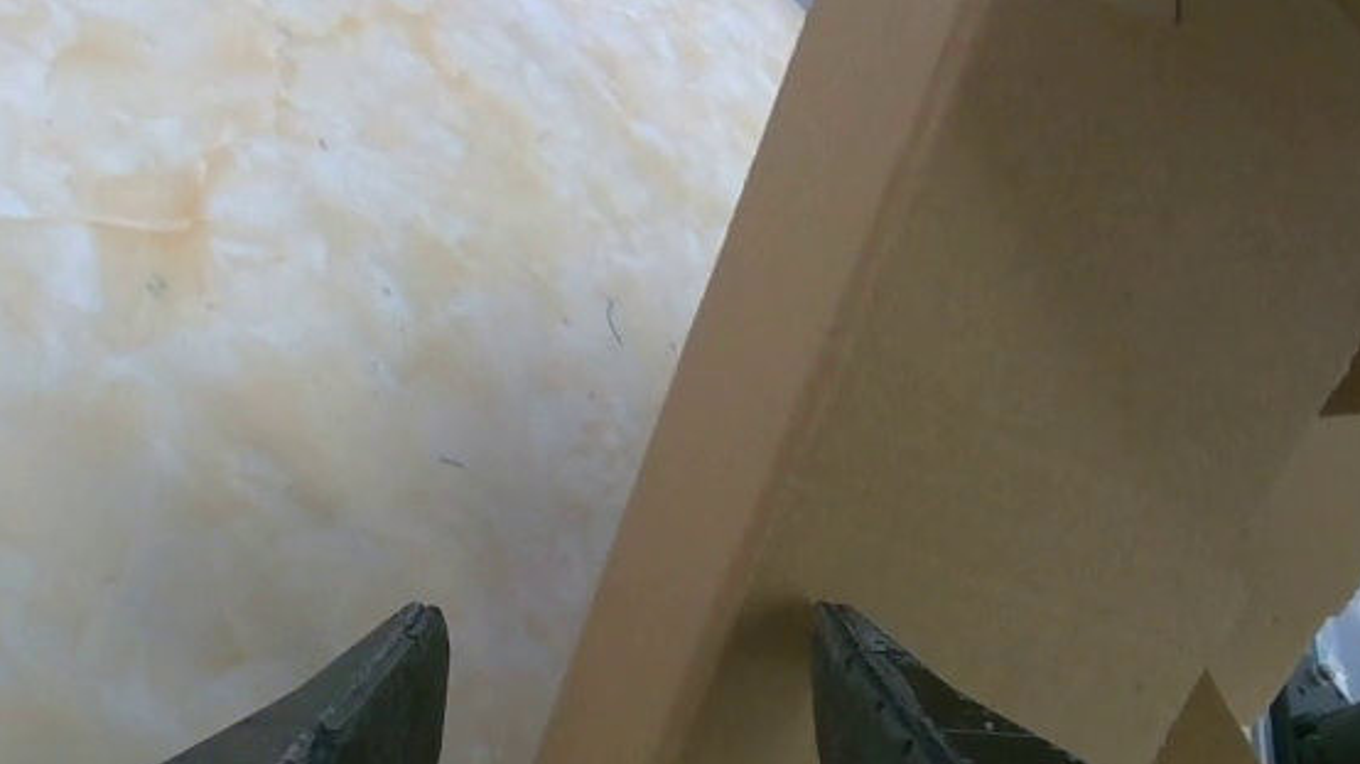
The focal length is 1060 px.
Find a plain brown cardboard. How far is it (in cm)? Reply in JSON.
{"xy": [1037, 315], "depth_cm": 14.4}
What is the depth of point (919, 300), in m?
0.140
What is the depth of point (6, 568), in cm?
19.6
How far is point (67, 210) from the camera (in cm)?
24.6
